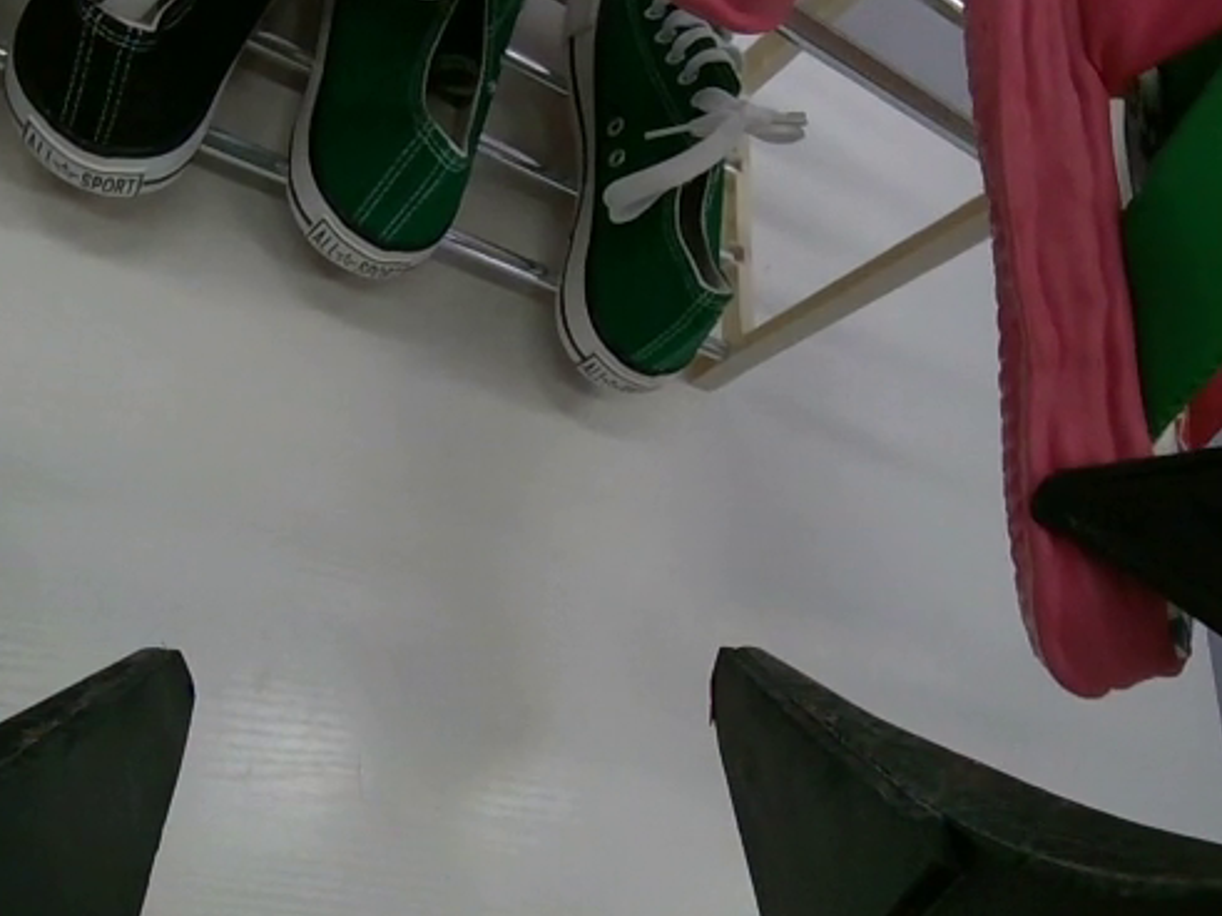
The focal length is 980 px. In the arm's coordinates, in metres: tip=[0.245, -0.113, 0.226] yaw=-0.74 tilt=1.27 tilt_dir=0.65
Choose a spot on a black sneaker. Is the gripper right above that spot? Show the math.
Black sneaker: at (128, 36)
Where the gripper would land: (147, 790)
Error right in the image ≈ -0.050 m
Error up in the image ≈ 0.202 m
Image right, in the arm's axes = (cos(yaw), sin(yaw)) = (cos(-0.74), sin(-0.74)) = (0.738, -0.674)
Image up, in the arm's axes = (-sin(yaw), cos(yaw)) = (0.674, 0.738)
Move = error right × image right + error up × image up = -0.050 × (0.738, -0.674) + 0.202 × (0.674, 0.738) = (0.099, 0.183) m
New position = tip + move = (0.245, -0.113) + (0.099, 0.183) = (0.344, 0.070) m
Distance to move = √(0.099² + 0.183²) = 0.208 m
Lined up (within 0.02 m)? 0.208 ≥ 0.02, so no
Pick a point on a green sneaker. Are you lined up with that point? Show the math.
Green sneaker: at (665, 113)
Where the gripper would land: (147, 790)
Error right in the image ≈ 0.164 m
Error up in the image ≈ 0.282 m
Image right, in the arm's axes = (cos(yaw), sin(yaw)) = (cos(-0.74), sin(-0.74)) = (0.738, -0.674)
Image up, in the arm's axes = (-sin(yaw), cos(yaw)) = (0.674, 0.738)
Move = error right × image right + error up × image up = 0.164 × (0.738, -0.674) + 0.282 × (0.674, 0.738) = (0.311, 0.098) m
New position = tip + move = (0.245, -0.113) + (0.311, 0.098) = (0.556, -0.015) m
Distance to move = √(0.311² + 0.098²) = 0.326 m
Lined up (within 0.02 m)? 0.326 ≥ 0.02, so no
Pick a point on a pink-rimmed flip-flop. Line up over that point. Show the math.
Pink-rimmed flip-flop: at (1068, 26)
Where the gripper would land: (147, 790)
Error right in the image ≈ 0.157 m
Error up in the image ≈ 0.177 m
Image right, in the arm's axes = (cos(yaw), sin(yaw)) = (cos(-0.74), sin(-0.74)) = (0.738, -0.674)
Image up, in the arm's axes = (-sin(yaw), cos(yaw)) = (0.674, 0.738)
Move = error right × image right + error up × image up = 0.157 × (0.738, -0.674) + 0.177 × (0.674, 0.738) = (0.235, 0.025) m
New position = tip + move = (0.245, -0.113) + (0.235, 0.025) = (0.480, -0.088) m
Distance to move = √(0.235² + 0.025²) = 0.236 m
Lined up already (within 0.02 m)? 0.236 ≥ 0.02, so no
